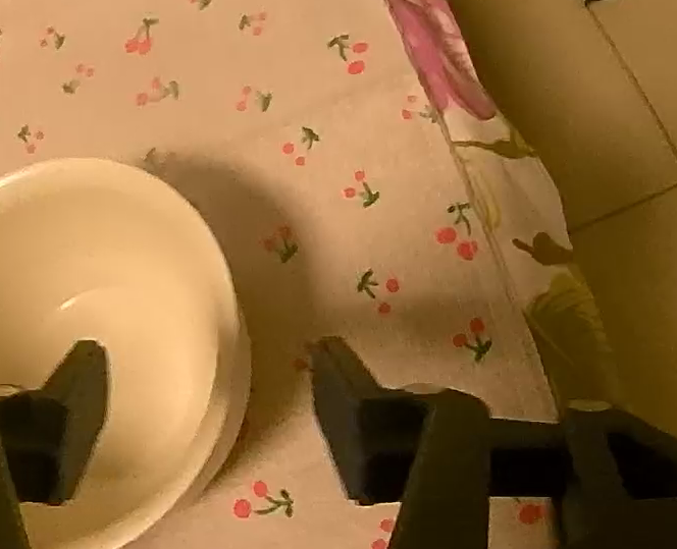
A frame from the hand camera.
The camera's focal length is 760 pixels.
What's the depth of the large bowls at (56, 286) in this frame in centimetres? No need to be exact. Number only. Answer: 20
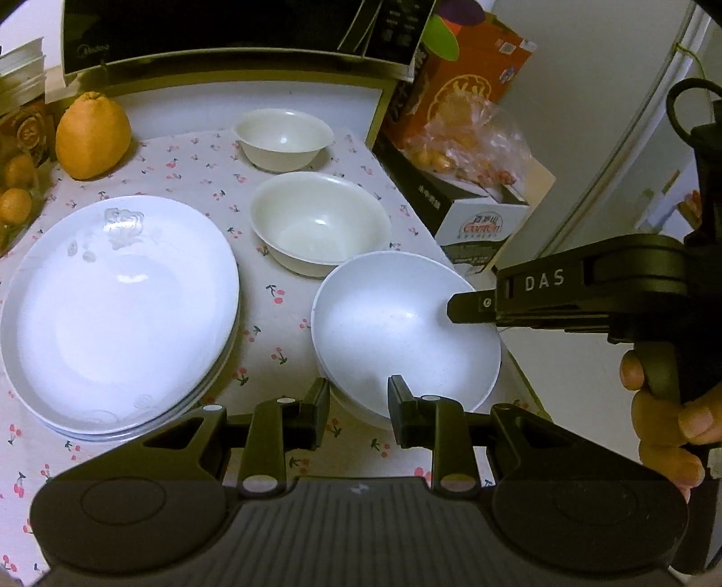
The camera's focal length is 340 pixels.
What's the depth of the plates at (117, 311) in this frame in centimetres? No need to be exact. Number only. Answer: 18
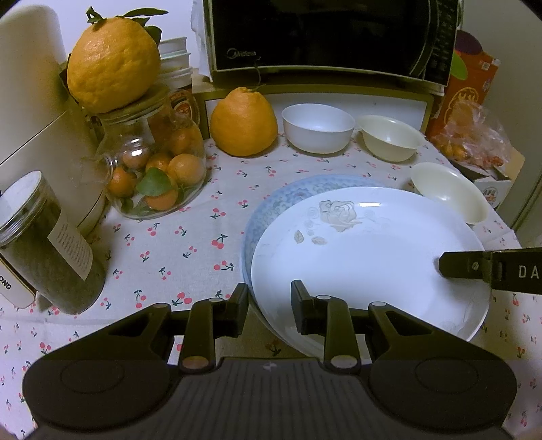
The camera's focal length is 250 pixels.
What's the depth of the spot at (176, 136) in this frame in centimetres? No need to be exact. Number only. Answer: 26
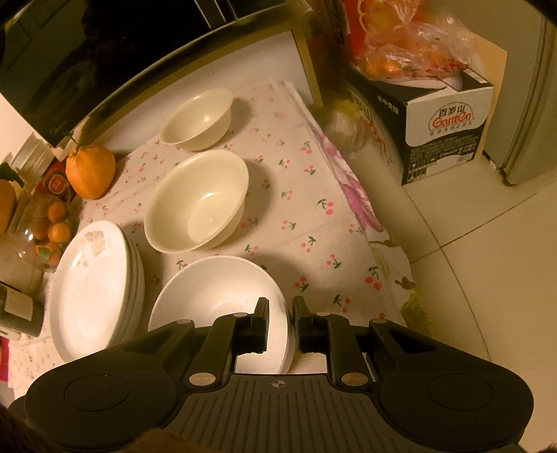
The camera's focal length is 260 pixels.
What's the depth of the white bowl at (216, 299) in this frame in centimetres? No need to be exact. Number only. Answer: 18
